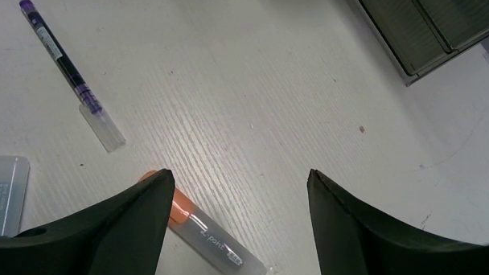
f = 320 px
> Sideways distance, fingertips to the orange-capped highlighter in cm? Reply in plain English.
Seen from the wrist camera, the orange-capped highlighter is offset from the fingertips by 2.6 cm to the left.
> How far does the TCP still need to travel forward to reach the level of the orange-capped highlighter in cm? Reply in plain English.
The approach-axis offset between the TCP and the orange-capped highlighter is 0.7 cm.
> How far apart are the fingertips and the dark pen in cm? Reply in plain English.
The straight-line distance between the gripper tips and the dark pen is 18.5 cm.
